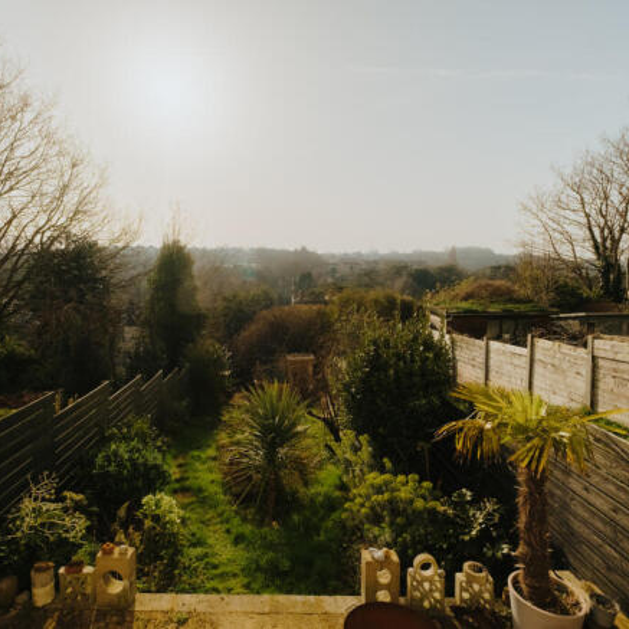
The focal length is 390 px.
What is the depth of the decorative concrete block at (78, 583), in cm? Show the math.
Edge pixels: (82, 565), (82, 604)
Actual size ≈ 36.1 cm
Apparent size = 604 - 565 = 39 px
Depth = focal length × actual size / apparent size = 390 × 36.1 / 39 = 361.0 cm
